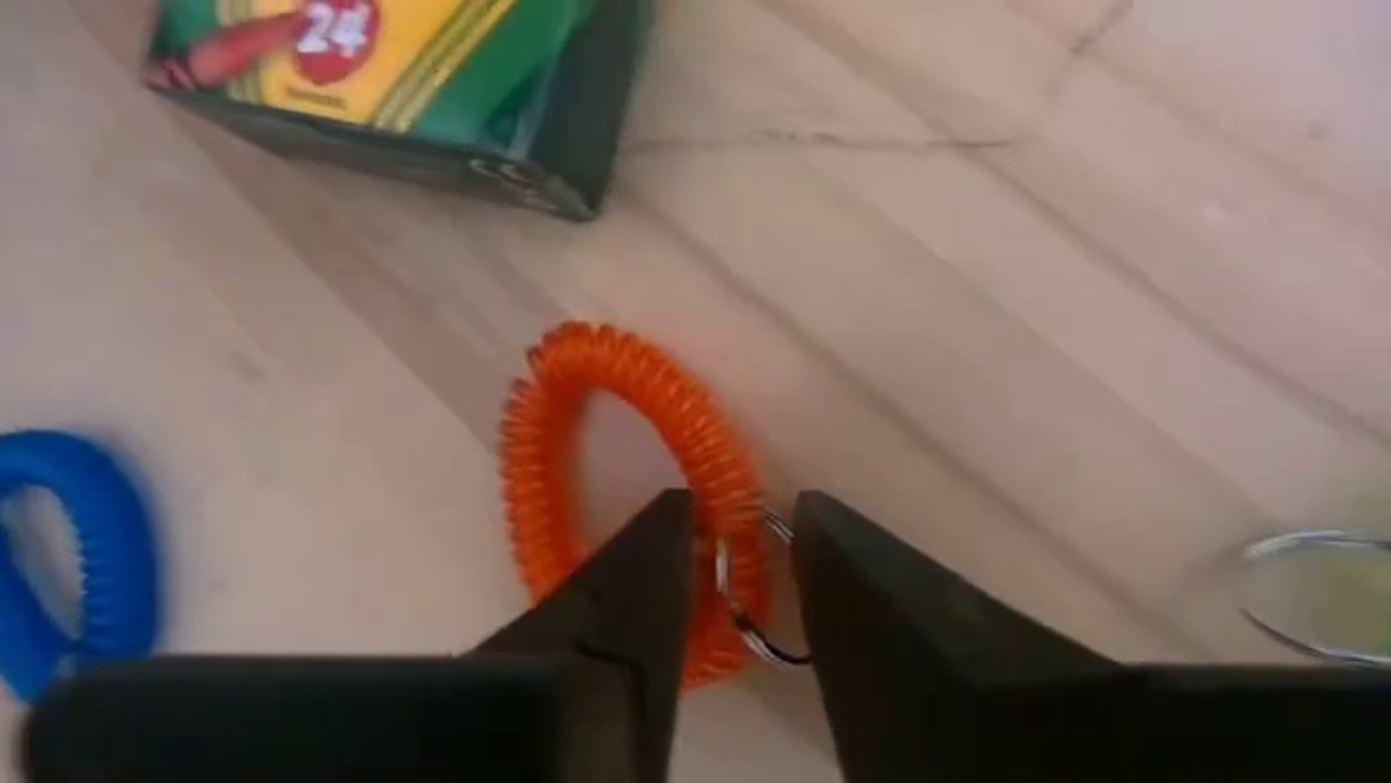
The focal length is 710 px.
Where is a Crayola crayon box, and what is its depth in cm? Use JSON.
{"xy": [457, 94], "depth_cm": 9.9}
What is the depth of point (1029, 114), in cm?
10.7
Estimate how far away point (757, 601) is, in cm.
10.9
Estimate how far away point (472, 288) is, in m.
0.127
